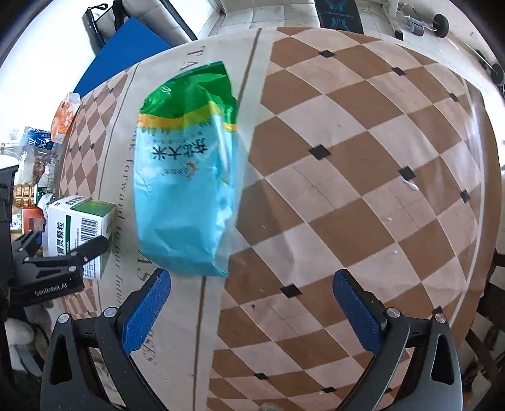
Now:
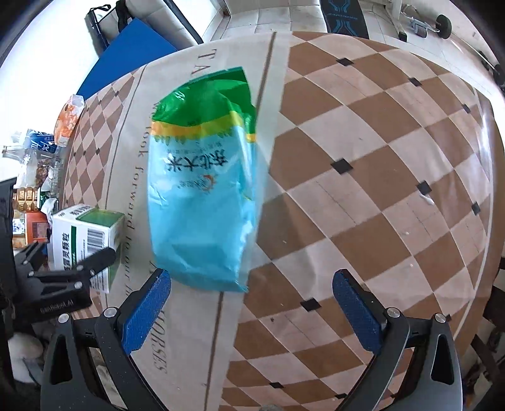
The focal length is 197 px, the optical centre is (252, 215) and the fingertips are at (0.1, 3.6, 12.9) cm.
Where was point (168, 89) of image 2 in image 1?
[157, 85]
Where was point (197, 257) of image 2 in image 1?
[178, 240]
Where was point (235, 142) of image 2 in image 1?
[214, 130]
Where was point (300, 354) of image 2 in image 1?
[283, 343]
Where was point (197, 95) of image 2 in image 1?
[182, 89]
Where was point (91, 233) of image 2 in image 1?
[85, 222]
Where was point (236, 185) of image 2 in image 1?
[213, 169]
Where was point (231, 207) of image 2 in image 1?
[209, 192]
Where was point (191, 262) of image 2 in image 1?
[173, 246]
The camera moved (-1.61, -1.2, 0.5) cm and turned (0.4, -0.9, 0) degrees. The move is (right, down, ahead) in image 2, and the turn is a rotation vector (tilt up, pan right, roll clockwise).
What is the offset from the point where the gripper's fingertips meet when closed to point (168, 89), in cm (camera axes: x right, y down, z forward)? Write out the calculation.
Match in image 1: (157, 85)
Lens distortion: too large to triangulate
Depth by eye ≈ 22.4 cm
Right of the camera ≈ -12.2 cm
Down from the camera ≈ -18.3 cm
From the fingertips = (right, down, depth) - fingertips = (-12.2, -18.3, 22.4) - (0.1, 3.6, 12.9) = (-12.3, -21.9, 9.5) cm
Between the fingers? no
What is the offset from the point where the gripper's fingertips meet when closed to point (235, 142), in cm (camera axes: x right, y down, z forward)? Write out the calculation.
Match in image 1: (214, 130)
Lens distortion: too large to triangulate
Depth by eye ≈ 14.7 cm
Right of the camera ≈ -1.3 cm
Down from the camera ≈ -5.8 cm
From the fingertips = (right, down, depth) - fingertips = (-1.3, -5.8, 14.7) - (0.1, 3.6, 12.9) = (-1.4, -9.4, 1.8) cm
Between the fingers? no
